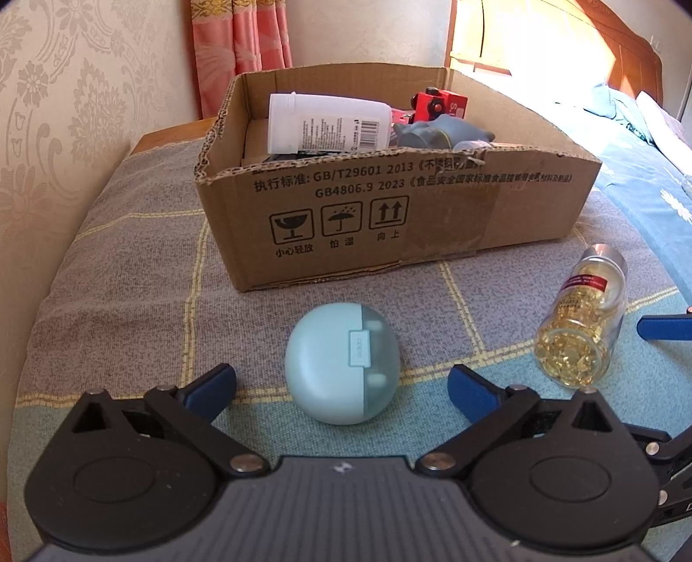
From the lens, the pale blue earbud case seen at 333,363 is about 131 millimeters away.
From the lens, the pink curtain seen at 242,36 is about 585 millimeters away.
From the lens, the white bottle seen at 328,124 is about 195 millimeters away.
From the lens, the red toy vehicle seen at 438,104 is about 249 millimeters away.
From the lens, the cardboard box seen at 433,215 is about 167 millimeters away.
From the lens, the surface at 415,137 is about 201 millimeters away.
